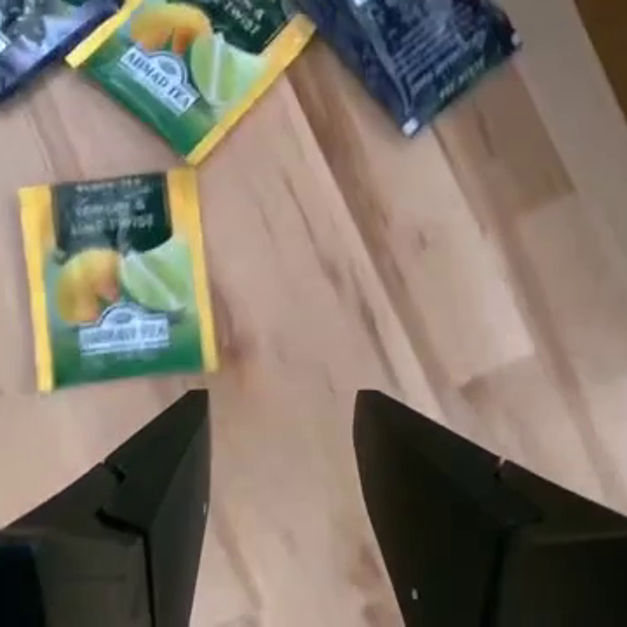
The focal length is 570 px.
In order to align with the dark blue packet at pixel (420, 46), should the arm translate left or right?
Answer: right
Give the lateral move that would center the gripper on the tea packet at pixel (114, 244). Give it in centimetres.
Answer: left by 5.6 centimetres
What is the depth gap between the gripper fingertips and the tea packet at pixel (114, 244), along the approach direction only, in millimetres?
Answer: 109 millimetres
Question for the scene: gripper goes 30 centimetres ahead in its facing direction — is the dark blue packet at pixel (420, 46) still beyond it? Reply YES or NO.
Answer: NO
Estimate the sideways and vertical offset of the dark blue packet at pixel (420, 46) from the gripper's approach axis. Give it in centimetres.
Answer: right by 6.1 centimetres, then up by 7.6 centimetres
